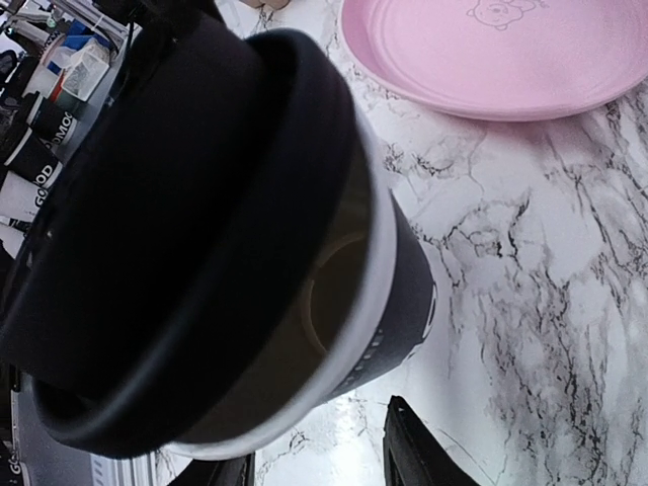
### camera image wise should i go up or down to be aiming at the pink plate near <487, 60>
up

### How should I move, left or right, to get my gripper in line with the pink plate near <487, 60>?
right

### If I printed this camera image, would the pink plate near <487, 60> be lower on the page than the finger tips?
no

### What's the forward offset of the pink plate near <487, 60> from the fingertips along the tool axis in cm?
12.0 cm

